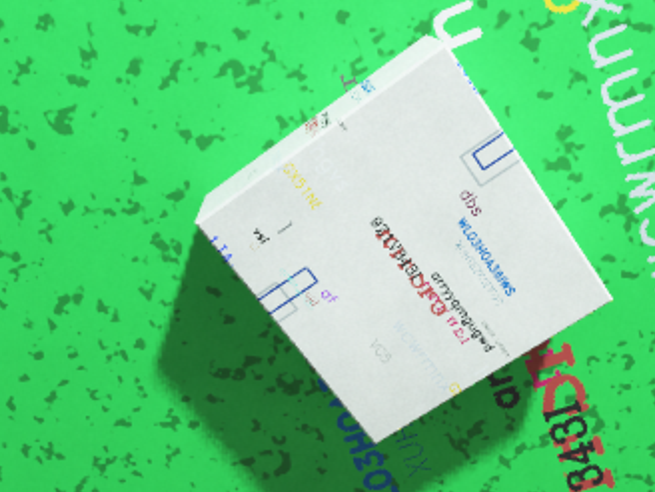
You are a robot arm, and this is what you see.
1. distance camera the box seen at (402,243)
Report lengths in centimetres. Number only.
18.6
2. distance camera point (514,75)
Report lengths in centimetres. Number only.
20.0
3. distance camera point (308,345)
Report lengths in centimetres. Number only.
19.4
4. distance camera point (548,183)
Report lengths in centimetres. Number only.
21.0
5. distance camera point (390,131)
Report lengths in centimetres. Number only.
17.6
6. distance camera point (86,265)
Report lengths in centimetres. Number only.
21.2
